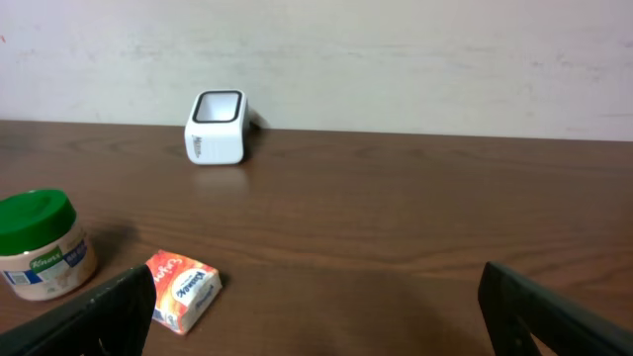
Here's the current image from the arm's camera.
Question: Next: depth of pixel (334,123) minus depth of pixel (56,185).
Answer: 13.8cm, approximately.

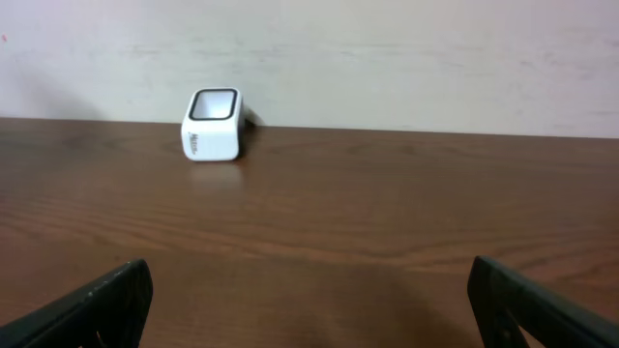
Question: Next: depth of pixel (252,91) minus depth of pixel (287,272).
Answer: 28.0cm, approximately.

